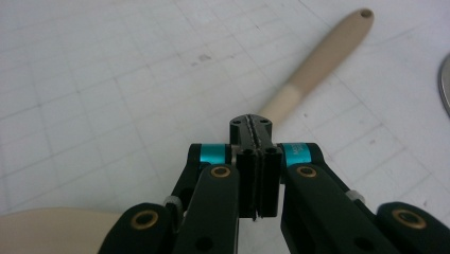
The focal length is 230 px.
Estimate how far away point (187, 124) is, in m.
0.14
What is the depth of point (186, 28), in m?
0.18
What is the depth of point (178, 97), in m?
0.15
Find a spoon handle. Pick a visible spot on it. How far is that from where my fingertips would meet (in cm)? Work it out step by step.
Where the fingertips would meet: pixel (242, 144), depth ≈ 11.2 cm
Spoon handle: pixel (312, 64), depth ≈ 16.9 cm
Forward = object depth - fingertip depth = 16.9 - 11.2 = 5.7 cm
Right of the fingertips ≈ 5.6 cm
Down from the fingertips ≈ -5.5 cm
Straight-line distance = √(forward² + right² + down²) = √(5.7² + 5.6² + (-5.5)²) = 9.7 cm
